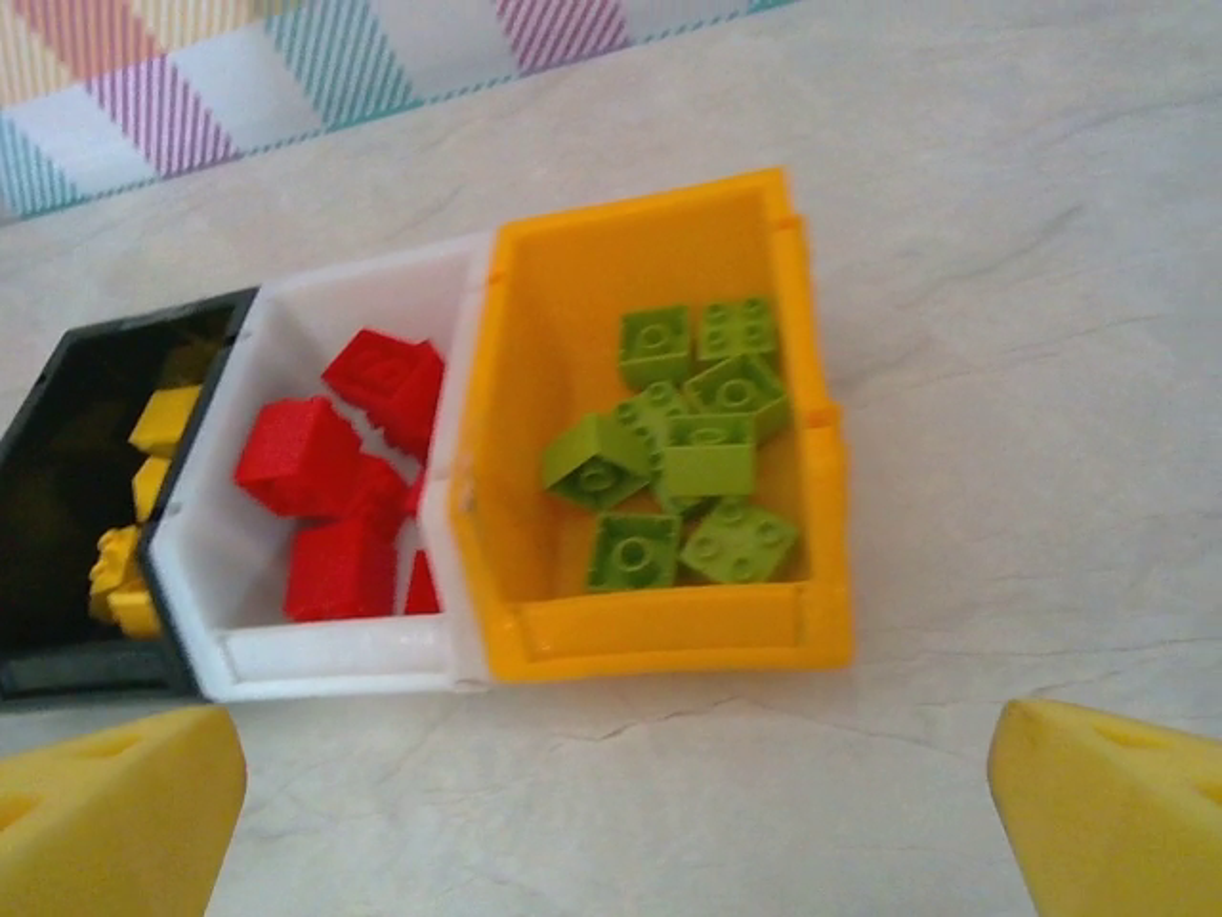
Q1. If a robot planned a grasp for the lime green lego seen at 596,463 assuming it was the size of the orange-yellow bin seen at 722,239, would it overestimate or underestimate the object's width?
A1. Overestimate

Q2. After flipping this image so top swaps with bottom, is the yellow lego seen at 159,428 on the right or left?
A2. Left

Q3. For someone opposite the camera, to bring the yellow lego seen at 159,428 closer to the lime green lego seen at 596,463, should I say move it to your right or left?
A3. Left

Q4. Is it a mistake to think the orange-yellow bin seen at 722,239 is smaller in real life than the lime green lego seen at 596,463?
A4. Yes

